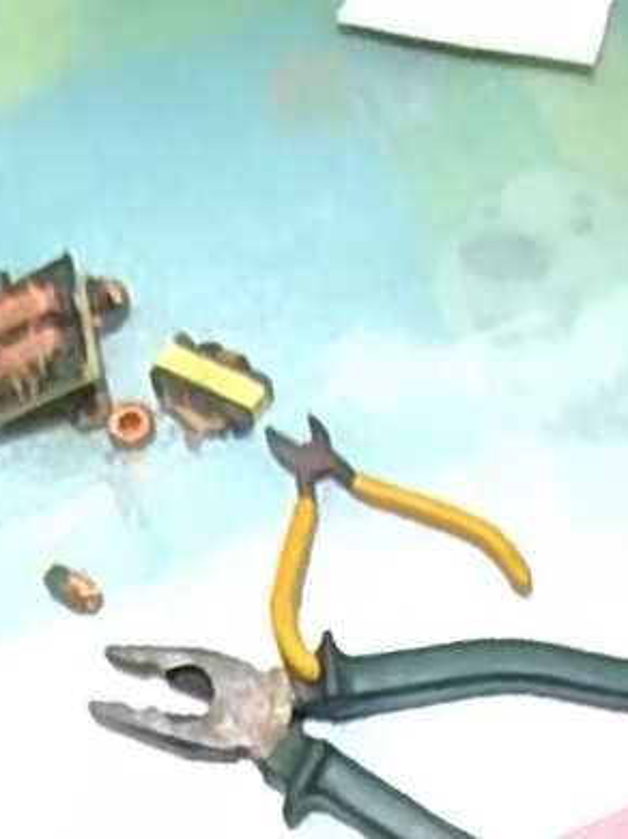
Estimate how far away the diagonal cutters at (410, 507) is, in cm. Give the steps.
Edges: (271, 582), (532, 582)
True span ≈ 8.8 cm
Apparent span = 532 - 271 = 261 px
Focal length ≈ 1490 px
Distance from the camera = focal length · true span / apparent span = 1490 · 8.8 / 261 = 50.2 cm
